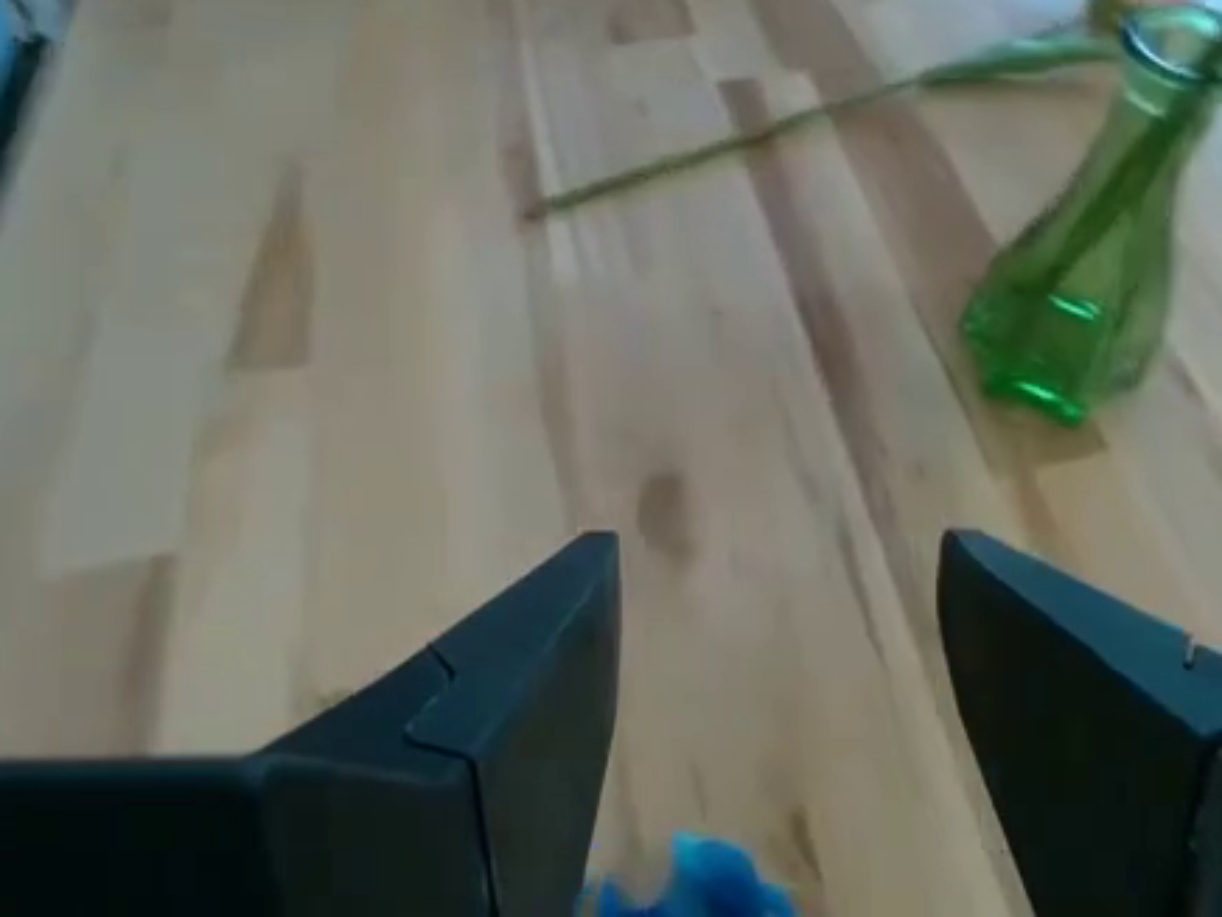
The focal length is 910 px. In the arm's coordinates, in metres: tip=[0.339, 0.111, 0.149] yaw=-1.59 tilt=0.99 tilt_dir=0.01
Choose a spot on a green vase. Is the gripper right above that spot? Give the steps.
Green vase: pixel (1066, 315)
Spot straight below the gripper: (772, 847)
Error right in the picture ≈ 0.098 m
Error up in the picture ≈ 0.148 m
Picture right, in the arm's axes = (cos(yaw), sin(yaw)) = (cos(-1.59), sin(-1.59)) = (-0.019, -1.000)
Picture up, in the arm's axes = (-sin(yaw), cos(yaw)) = (1.000, -0.019)
Move = error right × picture right + error up × picture up = 0.098 × (-0.019, -1.000) + 0.148 × (1.000, -0.019) = (0.146, -0.101) m
New position = tip + move = (0.339, 0.111) + (0.146, -0.101) = (0.485, 0.010) m
Distance to move = √(0.146² + (-0.101)²) = 0.178 m
Lined up (within 0.02 m)? 0.178 ≥ 0.02, so no
